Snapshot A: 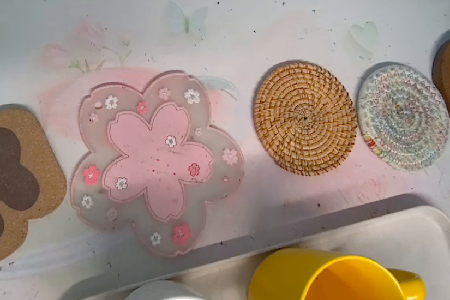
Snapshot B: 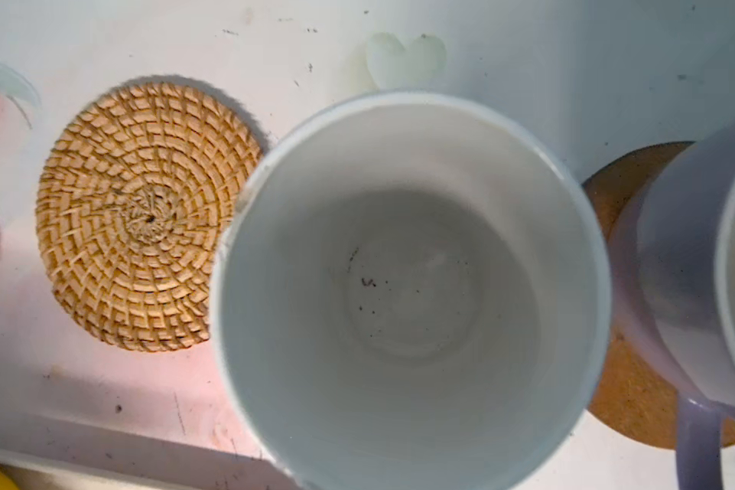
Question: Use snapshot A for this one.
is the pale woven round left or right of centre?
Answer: right

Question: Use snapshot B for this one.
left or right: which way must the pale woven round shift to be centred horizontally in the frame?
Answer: right

